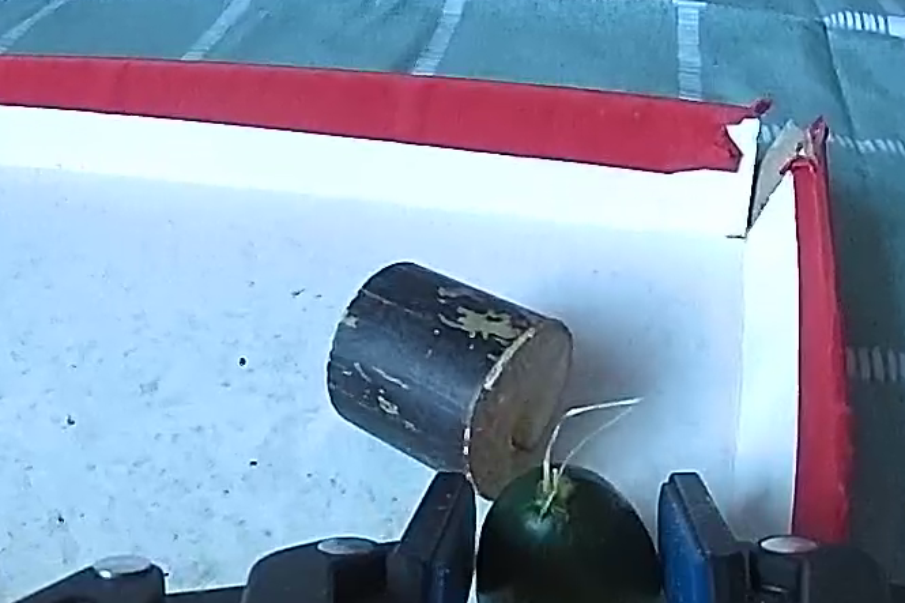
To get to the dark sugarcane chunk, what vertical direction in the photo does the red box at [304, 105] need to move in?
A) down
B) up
A) down
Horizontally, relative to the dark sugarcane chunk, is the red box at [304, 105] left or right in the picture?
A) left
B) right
A) left
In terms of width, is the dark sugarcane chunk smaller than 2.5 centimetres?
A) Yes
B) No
B) No
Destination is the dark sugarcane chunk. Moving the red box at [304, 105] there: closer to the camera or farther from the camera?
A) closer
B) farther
A) closer
